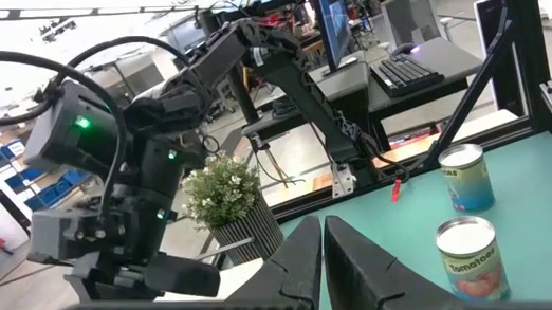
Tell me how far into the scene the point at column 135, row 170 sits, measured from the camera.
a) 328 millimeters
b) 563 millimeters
a
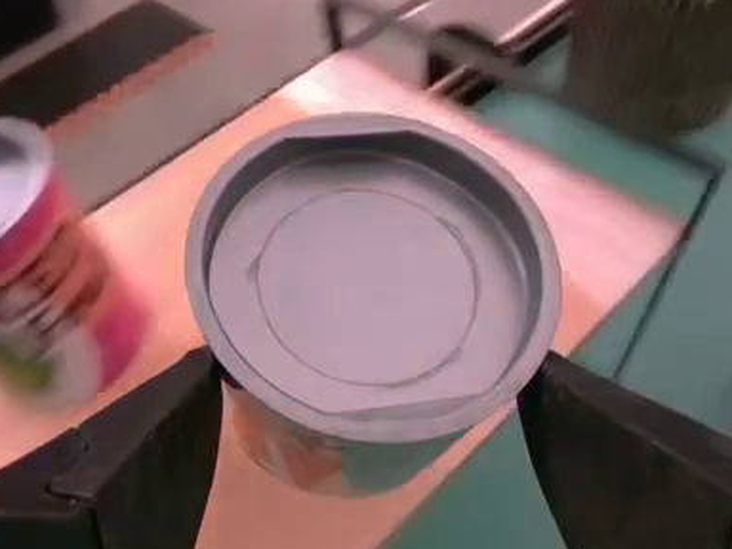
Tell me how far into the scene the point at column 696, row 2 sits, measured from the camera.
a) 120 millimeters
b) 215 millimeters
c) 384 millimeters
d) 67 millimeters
c
